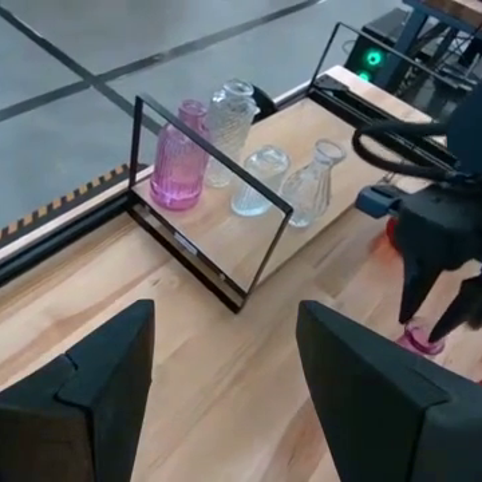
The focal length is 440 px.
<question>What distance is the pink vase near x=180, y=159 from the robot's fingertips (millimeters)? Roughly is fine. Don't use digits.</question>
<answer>Three hundred ninety millimetres</answer>
